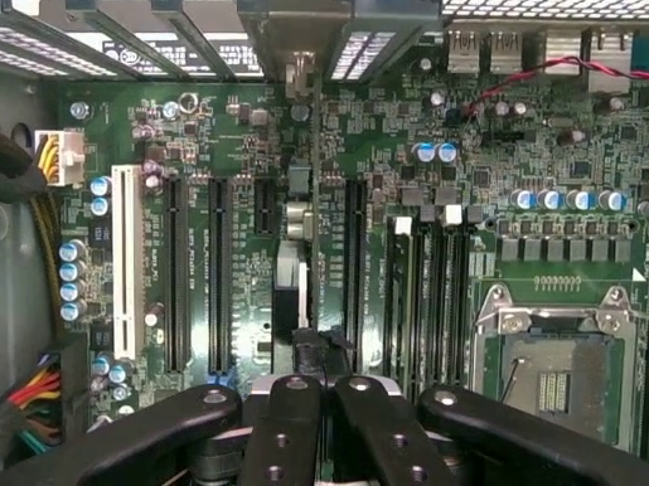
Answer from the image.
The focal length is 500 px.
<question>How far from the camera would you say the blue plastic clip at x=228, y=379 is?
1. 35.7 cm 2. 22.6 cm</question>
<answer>2</answer>
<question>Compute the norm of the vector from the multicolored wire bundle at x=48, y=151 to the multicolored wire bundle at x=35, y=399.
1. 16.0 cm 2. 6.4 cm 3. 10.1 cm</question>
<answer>3</answer>
